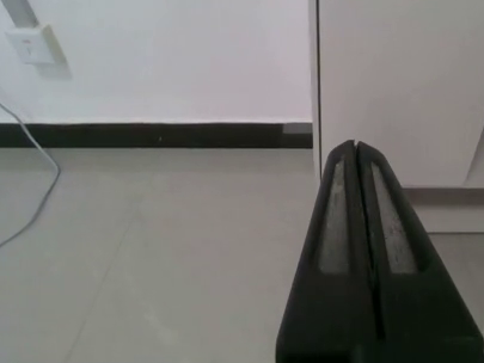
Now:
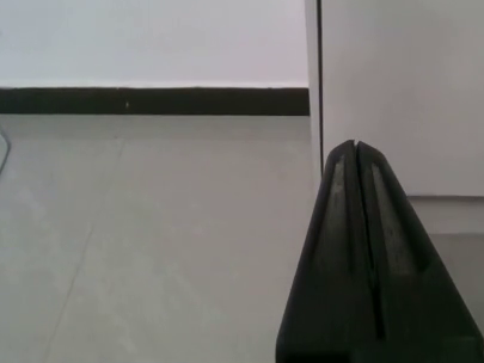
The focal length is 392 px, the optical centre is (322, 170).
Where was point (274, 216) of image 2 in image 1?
[281, 221]
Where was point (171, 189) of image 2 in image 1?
[194, 201]
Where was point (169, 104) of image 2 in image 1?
[195, 137]
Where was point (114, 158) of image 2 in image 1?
[147, 179]
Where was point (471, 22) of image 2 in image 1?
[416, 38]
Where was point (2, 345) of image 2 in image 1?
[47, 321]
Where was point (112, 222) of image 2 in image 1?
[144, 227]
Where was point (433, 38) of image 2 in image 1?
[393, 51]
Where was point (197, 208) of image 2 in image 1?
[216, 216]
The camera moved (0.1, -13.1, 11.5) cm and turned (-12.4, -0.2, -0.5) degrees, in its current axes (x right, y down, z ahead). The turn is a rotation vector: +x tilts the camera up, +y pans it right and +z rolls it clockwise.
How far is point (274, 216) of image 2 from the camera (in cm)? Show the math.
Same point in image 1: (281, 221)
Lens distortion: small
Corrected for the turn = (281, 221) rotated by (12.4, 0.2, 0.5) degrees = (282, 135)
Parallax in y = 135 - 216 = -81 px
Pixels from centre = 135 - 170 = -35 px
Depth = (focal length * move down - pixels from centre * move ahead) / parallax = (392 * (-13.1) - (-35) * 11.5) / (-81) = (-5135.2 - (-402.5)) / (-81) = -4732.7 / (-81) = 58.4 cm
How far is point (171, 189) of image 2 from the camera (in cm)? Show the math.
Same point in image 1: (194, 201)
Lens distortion: small
Corrected for the turn = (194, 201) rotated by (12.4, 0.2, 0.5) degrees = (195, 115)
Parallax in y = 115 - 189 = -74 px
Pixels from centre = 115 - 170 = -55 px
Depth = (focal length * move down - pixels from centre * move ahead) / parallax = (392 * (-13.1) - (-55) * 11.5) / (-74) = (-5135.2 - (-632.5)) / (-74) = -4502.7 / (-74) = 60.8 cm
